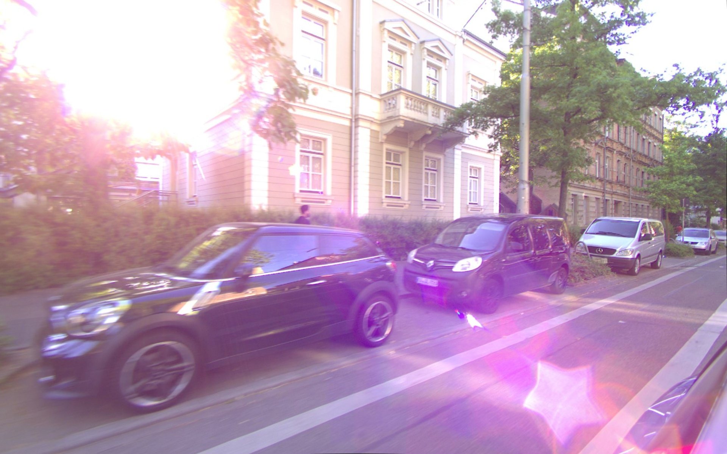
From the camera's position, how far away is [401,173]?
14.8 m

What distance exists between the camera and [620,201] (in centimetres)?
3346

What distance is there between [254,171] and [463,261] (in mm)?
6705

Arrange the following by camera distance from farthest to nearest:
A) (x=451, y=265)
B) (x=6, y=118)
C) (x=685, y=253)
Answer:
1. (x=685, y=253)
2. (x=6, y=118)
3. (x=451, y=265)

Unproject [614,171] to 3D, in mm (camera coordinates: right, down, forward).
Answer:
(21393, -4086, 31463)

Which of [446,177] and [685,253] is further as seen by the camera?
[685,253]

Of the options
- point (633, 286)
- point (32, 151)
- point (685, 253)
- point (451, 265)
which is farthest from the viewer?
point (685, 253)

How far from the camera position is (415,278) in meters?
7.15

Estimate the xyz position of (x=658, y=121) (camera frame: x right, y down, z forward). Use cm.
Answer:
(3296, -1070, 4132)

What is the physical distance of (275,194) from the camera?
37.2 ft

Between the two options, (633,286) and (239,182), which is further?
(239,182)

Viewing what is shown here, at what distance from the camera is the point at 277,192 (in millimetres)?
11389

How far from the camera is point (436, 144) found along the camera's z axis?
15.9 m

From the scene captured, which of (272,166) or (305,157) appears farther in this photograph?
(305,157)

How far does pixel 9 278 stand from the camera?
6.20 m

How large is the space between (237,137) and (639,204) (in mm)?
39408

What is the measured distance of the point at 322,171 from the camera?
1266cm

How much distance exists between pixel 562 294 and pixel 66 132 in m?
14.5

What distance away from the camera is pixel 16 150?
11.1 metres

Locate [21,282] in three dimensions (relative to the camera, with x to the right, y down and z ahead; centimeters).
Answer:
(-570, 98, 636)

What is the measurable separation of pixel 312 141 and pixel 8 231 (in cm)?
806

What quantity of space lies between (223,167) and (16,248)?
671cm

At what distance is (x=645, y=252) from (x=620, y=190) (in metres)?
23.0
